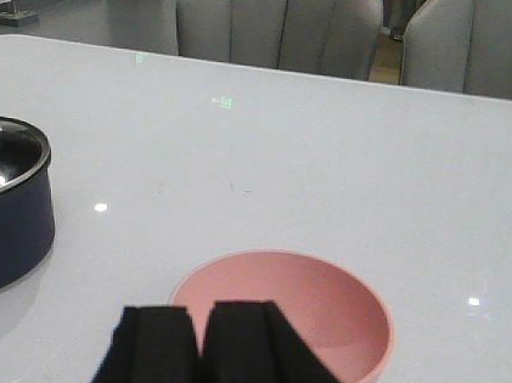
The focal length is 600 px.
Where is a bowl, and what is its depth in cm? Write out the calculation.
Pixel: (342, 320)
Opposite edges: (185, 277), (391, 343)
Size in the image = √((391 − 185)² + (343 − 277)²) = 216 px
True size ≈ 13.3 cm
Depth = focal length × true size / size in the image = 600 × 13.3 / 216 = 36.9 cm
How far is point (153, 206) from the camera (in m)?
0.59
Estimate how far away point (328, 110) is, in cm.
81.8
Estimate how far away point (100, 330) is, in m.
0.44
